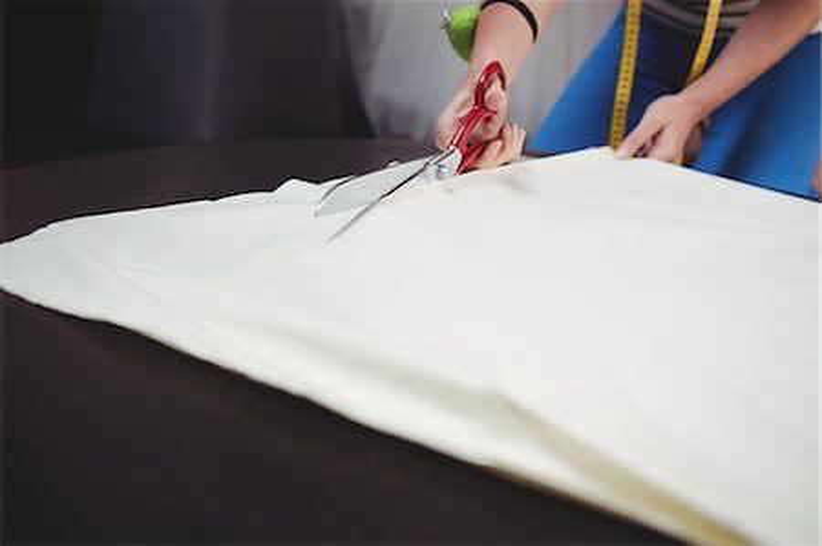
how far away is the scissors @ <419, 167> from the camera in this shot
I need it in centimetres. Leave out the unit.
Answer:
110.5
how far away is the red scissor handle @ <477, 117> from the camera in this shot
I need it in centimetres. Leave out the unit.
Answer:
121.5
